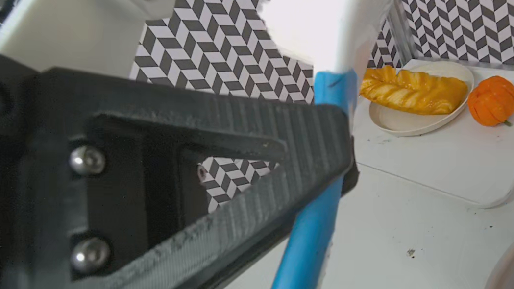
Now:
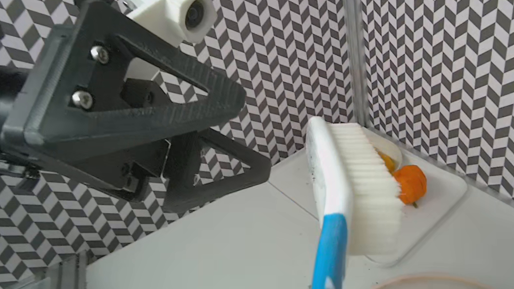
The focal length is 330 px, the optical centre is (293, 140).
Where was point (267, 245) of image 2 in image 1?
[345, 219]
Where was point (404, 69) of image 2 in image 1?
out of view
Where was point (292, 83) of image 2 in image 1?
hidden
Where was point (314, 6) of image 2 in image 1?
out of view
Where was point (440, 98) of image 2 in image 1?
out of view
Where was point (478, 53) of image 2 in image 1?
out of view
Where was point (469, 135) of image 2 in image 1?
out of view
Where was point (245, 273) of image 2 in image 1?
[331, 256]
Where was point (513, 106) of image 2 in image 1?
out of view
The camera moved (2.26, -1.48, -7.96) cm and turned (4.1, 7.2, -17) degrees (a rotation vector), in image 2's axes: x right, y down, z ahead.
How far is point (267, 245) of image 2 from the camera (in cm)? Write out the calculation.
Match in image 1: (345, 219)
Lens distortion: small, but non-square pixels can throw off triangulation
Depth by eye ~ 58.4 cm
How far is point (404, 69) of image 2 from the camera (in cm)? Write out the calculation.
Match in image 1: out of view, so can't triangulate
Depth by eye ~ 71.8 cm
